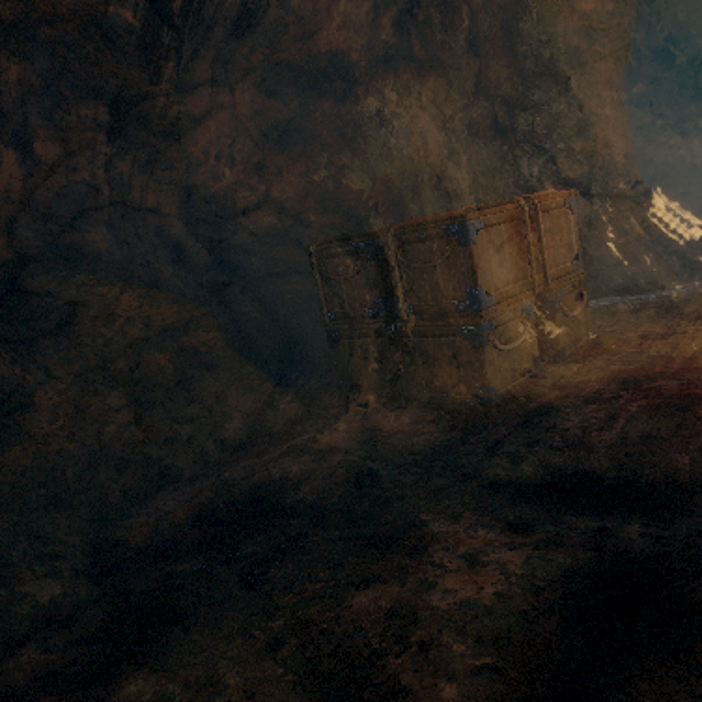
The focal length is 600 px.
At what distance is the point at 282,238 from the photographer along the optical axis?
892cm

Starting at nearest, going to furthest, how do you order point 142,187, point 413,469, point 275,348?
point 413,469 → point 142,187 → point 275,348

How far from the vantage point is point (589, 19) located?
354 inches

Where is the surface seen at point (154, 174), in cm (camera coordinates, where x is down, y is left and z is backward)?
(-217, 245, -732)

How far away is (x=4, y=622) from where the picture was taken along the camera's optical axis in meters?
3.16

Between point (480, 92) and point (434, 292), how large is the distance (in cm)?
571

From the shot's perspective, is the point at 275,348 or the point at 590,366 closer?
the point at 590,366

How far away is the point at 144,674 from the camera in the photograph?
2.66m

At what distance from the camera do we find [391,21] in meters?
8.64

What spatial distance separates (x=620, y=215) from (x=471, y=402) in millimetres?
5579

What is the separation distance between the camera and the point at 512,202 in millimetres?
5798

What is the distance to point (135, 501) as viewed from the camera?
474 cm

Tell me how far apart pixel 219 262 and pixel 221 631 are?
6.71m

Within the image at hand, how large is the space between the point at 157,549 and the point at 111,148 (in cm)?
483

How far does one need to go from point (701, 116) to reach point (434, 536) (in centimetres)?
1950

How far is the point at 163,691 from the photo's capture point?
2.52 metres

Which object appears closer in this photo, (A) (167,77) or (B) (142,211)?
(A) (167,77)

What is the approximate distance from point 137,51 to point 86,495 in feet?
15.1

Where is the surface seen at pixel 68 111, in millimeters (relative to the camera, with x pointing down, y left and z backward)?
(-2558, 3039, -6301)

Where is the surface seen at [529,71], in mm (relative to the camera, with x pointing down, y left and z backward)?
(-4403, -2793, -9726)

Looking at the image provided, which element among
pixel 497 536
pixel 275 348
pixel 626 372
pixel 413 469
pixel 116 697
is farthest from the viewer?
pixel 275 348

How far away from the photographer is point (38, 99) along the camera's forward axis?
5.98m

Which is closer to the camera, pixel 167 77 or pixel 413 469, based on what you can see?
pixel 413 469
